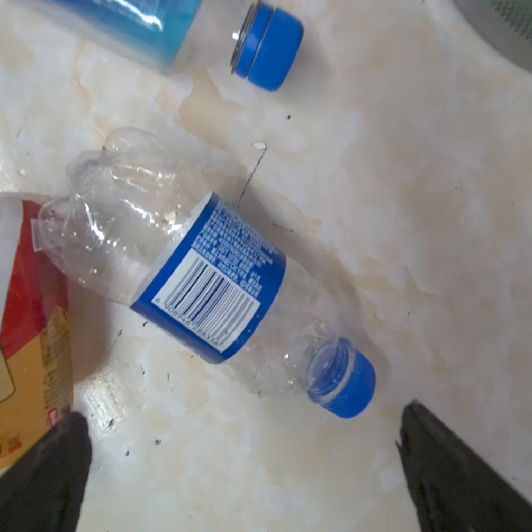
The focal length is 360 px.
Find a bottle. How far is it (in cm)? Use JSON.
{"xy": [140, 235], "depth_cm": 12.9}
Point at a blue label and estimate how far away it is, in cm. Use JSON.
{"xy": [211, 292], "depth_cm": 13.0}
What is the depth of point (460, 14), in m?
0.20
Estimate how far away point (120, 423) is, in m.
0.18
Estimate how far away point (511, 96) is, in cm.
20.7
